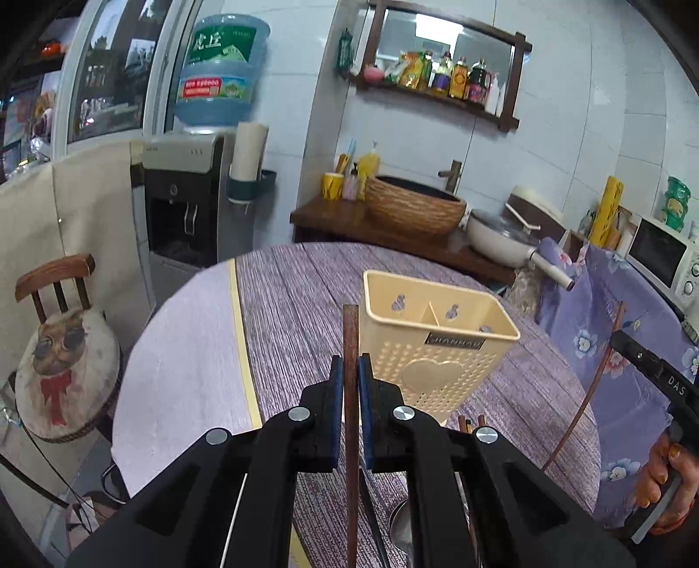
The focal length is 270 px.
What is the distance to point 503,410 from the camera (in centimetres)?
31.0

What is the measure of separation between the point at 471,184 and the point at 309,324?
1064 mm

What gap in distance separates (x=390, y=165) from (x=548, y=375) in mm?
1045

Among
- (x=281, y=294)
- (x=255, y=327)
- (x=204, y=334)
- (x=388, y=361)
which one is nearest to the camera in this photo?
(x=388, y=361)

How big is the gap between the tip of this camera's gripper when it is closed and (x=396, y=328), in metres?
0.067

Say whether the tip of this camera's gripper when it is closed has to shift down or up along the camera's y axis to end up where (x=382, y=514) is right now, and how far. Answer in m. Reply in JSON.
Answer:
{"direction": "down", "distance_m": 0.170}

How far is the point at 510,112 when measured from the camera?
0.819 meters

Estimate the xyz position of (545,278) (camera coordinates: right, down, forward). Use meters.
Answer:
(0.654, -0.051, 0.724)

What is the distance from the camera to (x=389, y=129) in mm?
1023

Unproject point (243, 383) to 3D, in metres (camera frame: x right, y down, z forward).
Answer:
(-0.123, 0.104, 0.281)

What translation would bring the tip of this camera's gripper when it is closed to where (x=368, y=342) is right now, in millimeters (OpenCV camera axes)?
(14, 2, 69)

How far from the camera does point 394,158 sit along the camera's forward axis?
1085mm

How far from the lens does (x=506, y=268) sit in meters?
0.799

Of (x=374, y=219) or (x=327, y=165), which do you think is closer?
(x=374, y=219)

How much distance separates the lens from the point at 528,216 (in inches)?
33.75

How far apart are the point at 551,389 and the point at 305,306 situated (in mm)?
461

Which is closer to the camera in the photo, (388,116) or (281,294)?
(281,294)

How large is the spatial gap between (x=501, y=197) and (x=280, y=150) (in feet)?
3.239

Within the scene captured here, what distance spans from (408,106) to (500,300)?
92.0 cm

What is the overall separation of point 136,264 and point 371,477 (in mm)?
973

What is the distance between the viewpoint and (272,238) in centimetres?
96.5

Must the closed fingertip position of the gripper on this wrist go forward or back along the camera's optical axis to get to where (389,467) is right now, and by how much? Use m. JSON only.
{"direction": "back", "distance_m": 0.070}

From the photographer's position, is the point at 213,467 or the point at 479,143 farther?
the point at 479,143

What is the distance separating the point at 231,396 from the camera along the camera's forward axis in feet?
0.862

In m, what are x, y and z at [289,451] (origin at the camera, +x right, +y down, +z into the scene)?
(-0.015, 0.040, 0.059)

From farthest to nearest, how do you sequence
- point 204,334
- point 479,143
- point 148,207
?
point 479,143 → point 148,207 → point 204,334

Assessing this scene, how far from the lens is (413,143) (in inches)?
40.72
